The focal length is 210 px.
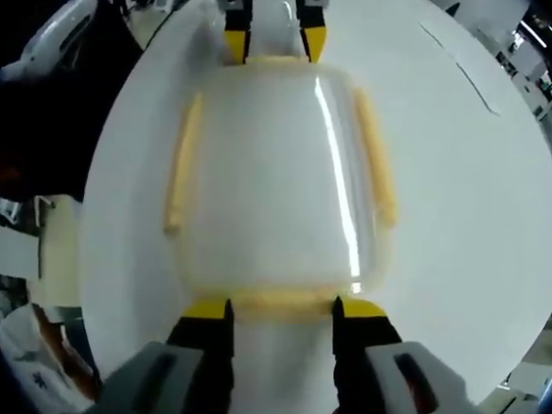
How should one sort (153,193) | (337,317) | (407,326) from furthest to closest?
(153,193) > (407,326) > (337,317)

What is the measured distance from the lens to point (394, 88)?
0.171m

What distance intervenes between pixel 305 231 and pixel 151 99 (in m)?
0.216

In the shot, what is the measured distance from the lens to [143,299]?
125 mm

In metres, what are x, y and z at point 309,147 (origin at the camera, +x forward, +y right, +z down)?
(0.150, 0.025, -0.045)

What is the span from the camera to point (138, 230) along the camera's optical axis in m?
0.139

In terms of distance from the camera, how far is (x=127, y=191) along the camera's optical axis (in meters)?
0.149

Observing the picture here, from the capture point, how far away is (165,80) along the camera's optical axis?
0.186 metres

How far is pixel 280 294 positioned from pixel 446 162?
0.193 metres

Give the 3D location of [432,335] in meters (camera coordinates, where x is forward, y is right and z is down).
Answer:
(0.107, 0.128, 0.106)

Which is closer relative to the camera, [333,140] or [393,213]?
[393,213]

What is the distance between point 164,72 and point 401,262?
321 mm

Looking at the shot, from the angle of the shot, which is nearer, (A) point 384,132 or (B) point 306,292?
(B) point 306,292

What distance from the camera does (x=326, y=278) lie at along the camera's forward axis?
0.411ft

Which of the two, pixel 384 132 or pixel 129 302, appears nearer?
pixel 129 302

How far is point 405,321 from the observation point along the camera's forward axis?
0.372 feet

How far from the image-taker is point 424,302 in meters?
0.116

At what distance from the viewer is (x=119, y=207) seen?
145 mm

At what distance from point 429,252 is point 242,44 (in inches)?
9.68

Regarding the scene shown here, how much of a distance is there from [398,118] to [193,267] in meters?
0.217

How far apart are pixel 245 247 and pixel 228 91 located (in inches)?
5.68

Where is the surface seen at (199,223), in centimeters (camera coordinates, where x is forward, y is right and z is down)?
(13.8, -5.4, 1.1)

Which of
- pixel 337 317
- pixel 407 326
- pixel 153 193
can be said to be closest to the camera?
pixel 337 317
